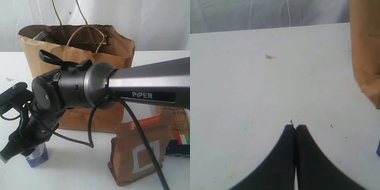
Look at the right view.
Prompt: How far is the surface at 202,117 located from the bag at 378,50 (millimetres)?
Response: 317

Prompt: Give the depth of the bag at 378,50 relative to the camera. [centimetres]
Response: 31.2

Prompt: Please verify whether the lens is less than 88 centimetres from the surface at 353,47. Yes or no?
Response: Yes.

